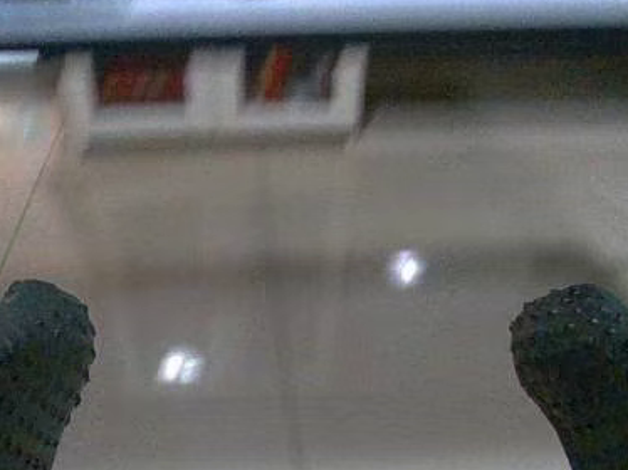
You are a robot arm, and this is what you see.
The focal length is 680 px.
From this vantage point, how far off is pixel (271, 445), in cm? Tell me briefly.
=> In camera coordinates, pixel (271, 445) has a depth of 95.1 cm.
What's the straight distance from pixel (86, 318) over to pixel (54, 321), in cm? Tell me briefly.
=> Going straight from pixel (86, 318) to pixel (54, 321) covers 1.4 cm.
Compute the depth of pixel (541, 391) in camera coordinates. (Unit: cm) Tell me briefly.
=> Pixel (541, 391) has a depth from the camera of 10.0 cm.
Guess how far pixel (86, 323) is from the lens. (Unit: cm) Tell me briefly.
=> Relative to the camera, pixel (86, 323) sits at a depth of 9.9 cm.
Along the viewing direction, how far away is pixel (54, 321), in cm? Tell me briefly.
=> From where the picture was taken, pixel (54, 321) is about 8.6 cm away.
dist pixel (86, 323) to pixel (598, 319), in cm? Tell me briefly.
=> The segment joining pixel (86, 323) and pixel (598, 319) has a length of 7.1 cm.
